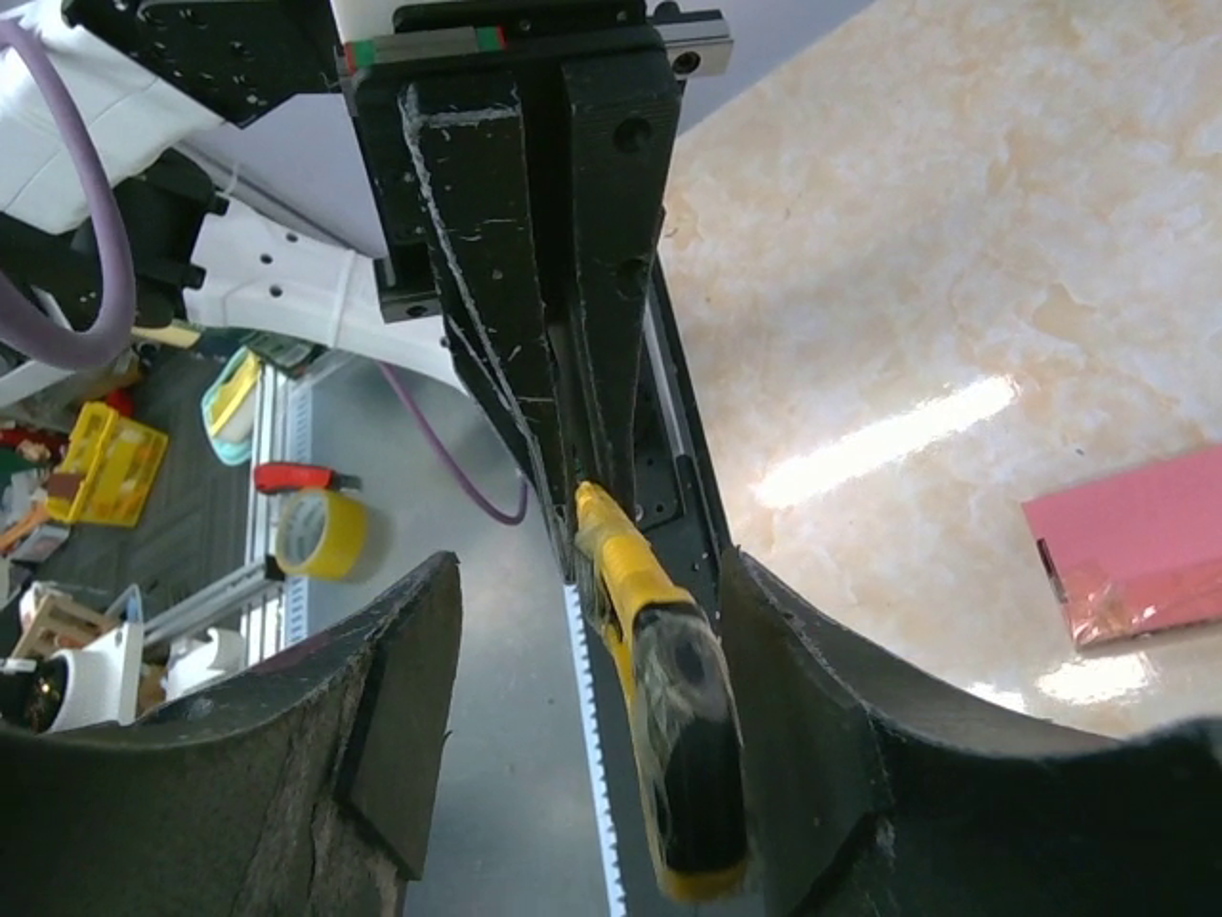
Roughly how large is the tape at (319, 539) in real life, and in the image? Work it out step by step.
Physical size: about 8.6 cm
Opposite edges: (316, 575), (327, 490)
Size in the image = sqrt((327 - 316)^2 + (575 - 490)^2) = 86 px
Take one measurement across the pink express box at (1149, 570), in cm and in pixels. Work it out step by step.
Physical size: about 7.7 cm
Opposite edges: (1121, 475), (1166, 627)
Size in the image = sqrt((1166 - 1121)^2 + (627 - 475)^2) = 159 px
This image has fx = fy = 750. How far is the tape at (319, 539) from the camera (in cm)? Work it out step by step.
Depth = focal length * physical size / size in the image = 750 * 8.6 / 86 = 75.0 cm
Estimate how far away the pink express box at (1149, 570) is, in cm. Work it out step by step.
Depth = focal length * physical size / size in the image = 750 * 7.7 / 159 = 36.3 cm
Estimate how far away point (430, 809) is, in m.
0.122
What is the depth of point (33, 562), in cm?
310.1
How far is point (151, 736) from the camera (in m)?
0.065
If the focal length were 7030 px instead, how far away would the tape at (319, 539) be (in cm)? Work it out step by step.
Depth = focal length * physical size / size in the image = 7030 * 8.6 / 86 = 703.0 cm
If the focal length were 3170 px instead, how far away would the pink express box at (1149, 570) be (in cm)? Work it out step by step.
Depth = focal length * physical size / size in the image = 3170 * 7.7 / 159 = 153.5 cm
